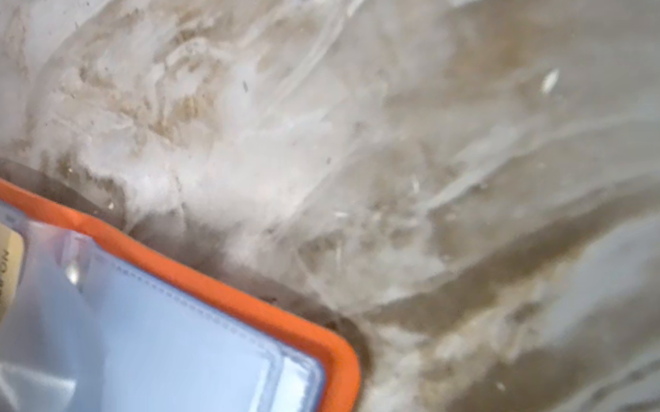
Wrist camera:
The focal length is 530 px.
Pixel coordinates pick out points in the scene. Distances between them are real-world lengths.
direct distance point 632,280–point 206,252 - 7.2 centimetres
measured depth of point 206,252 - 11.3 centimetres
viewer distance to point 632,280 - 8.8 centimetres
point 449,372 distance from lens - 9.5 centimetres
